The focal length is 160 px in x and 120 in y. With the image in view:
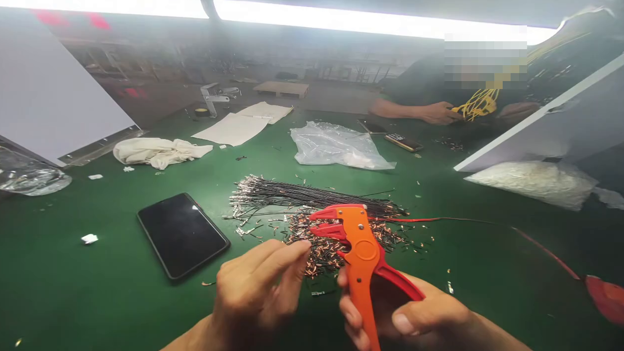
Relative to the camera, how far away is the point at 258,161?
1.331 feet

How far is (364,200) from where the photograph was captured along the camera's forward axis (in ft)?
1.084

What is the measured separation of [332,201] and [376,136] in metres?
0.452

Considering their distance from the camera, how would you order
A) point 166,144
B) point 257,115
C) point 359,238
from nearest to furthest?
point 359,238
point 166,144
point 257,115

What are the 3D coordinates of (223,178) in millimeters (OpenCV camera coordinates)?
(-201, 10, 343)

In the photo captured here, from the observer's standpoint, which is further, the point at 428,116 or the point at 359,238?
the point at 428,116

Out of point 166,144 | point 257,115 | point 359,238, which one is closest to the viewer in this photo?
point 359,238

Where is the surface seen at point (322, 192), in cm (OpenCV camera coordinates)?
(2.2, 4.8, 33.8)

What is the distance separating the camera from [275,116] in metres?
0.635

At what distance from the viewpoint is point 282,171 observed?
387 millimetres

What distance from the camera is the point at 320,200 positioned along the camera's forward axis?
1.047ft

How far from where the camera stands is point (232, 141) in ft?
1.511

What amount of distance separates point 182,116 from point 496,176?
103.8 centimetres

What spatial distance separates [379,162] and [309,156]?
17.6cm

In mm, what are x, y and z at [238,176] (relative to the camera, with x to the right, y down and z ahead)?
(-172, 3, 355)

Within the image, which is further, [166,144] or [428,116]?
[428,116]

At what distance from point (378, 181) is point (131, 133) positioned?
734 mm

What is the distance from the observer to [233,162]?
392mm

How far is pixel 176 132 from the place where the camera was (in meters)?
0.476

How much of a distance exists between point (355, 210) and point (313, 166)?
0.812 feet

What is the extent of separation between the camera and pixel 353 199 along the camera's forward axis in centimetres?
33.2

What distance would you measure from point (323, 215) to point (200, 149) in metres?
0.414

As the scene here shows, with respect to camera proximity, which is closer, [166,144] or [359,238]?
[359,238]
